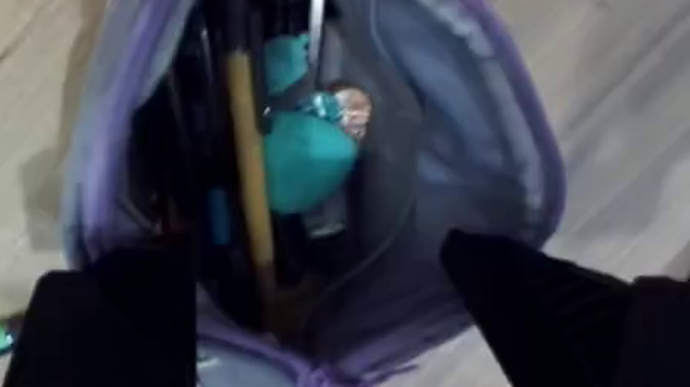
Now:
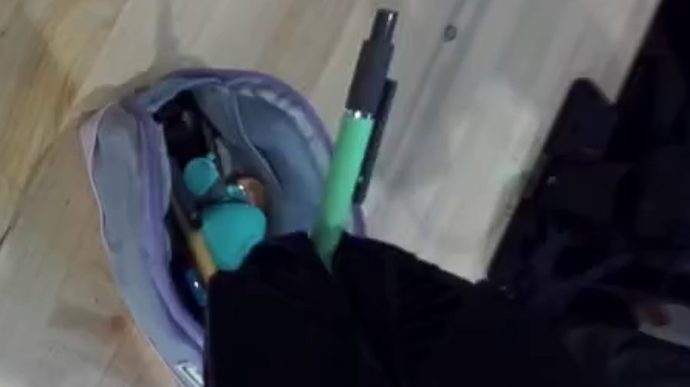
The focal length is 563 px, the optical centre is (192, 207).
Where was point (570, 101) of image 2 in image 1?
out of view
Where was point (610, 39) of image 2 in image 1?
out of view
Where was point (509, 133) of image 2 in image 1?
out of view
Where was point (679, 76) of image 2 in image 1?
out of view
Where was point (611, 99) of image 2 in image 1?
out of view
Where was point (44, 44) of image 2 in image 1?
out of view
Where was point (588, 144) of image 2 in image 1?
out of view
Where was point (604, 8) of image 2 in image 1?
out of view
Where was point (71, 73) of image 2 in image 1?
out of view
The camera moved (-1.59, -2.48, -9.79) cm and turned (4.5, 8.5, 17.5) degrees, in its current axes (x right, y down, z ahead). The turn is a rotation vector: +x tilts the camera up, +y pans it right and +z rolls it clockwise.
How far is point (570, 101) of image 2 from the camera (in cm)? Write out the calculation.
In image 1: out of view, so can't triangulate
Depth by eye ~ 50.0 cm
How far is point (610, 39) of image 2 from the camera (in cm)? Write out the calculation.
In image 1: out of view, so can't triangulate
Depth by eye ~ 52.1 cm
